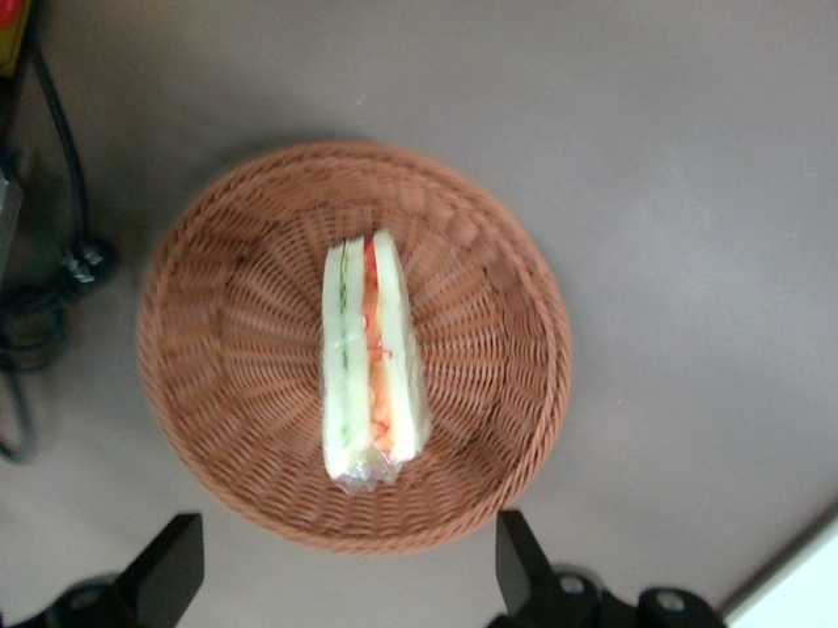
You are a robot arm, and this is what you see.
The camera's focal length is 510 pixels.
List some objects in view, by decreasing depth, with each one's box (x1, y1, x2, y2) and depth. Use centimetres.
- brown wicker basket: [139, 143, 571, 555]; 37.7 cm
- wrapped sandwich: [322, 232, 431, 491]; 26.8 cm

